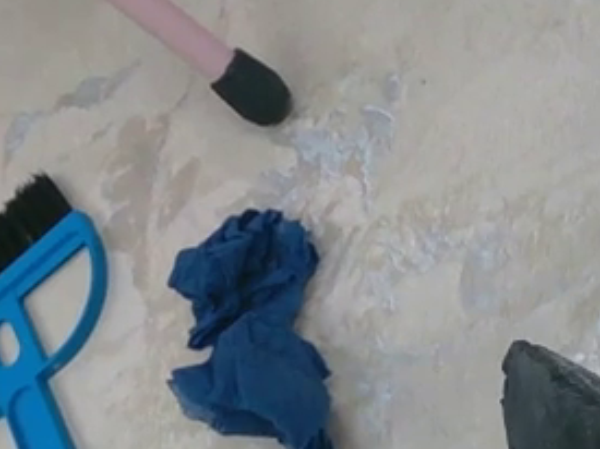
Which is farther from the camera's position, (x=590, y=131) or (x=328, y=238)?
(x=328, y=238)

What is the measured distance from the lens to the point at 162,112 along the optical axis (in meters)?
0.371

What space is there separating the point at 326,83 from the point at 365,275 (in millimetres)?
76

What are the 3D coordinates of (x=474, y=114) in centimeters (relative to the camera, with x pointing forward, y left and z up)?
(31.1, -5.5, 3.5)

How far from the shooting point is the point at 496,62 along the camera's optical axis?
31.4 cm

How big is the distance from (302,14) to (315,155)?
6.1 centimetres

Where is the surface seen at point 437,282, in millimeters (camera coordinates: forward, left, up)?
(294, -41, -18)

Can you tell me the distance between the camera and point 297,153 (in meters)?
0.335

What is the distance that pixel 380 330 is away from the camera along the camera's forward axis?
0.969 feet

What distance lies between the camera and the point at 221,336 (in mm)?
287

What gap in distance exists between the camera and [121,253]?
1.155 ft

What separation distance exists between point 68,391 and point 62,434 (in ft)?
0.058

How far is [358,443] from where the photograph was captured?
28.4 centimetres

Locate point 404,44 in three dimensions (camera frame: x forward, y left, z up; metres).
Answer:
(0.333, -0.035, 0.062)

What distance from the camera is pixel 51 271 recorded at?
36.1 cm

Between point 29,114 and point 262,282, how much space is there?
160mm

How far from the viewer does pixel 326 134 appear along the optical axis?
1.090 ft

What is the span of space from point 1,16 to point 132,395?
21.1cm

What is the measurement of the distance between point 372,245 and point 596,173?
71mm
